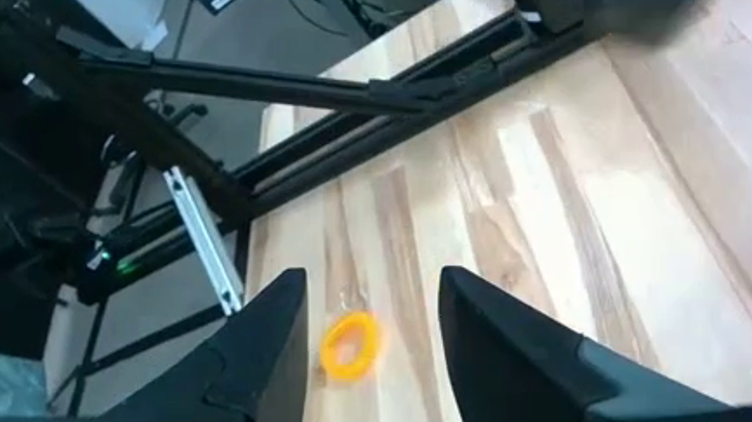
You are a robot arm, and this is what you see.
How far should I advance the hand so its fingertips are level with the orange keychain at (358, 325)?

27.9 cm

